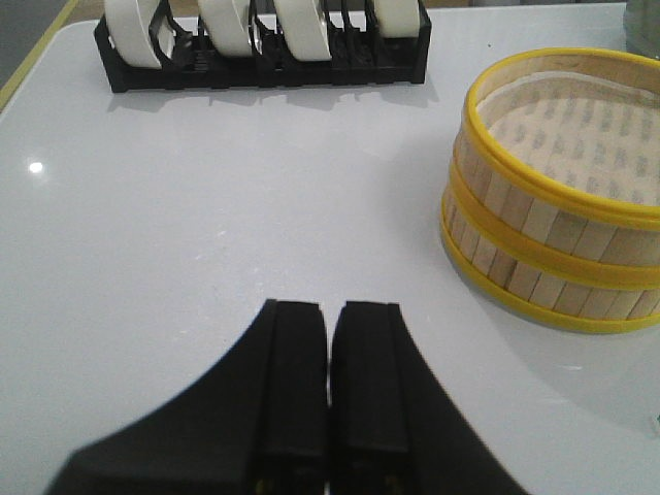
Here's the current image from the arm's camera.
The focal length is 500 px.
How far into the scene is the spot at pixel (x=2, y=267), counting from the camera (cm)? 44.6 cm
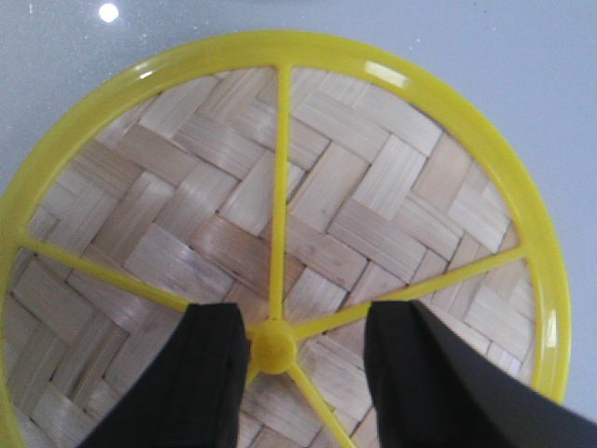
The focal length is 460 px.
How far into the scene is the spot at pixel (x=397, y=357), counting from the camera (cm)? 9.0 cm
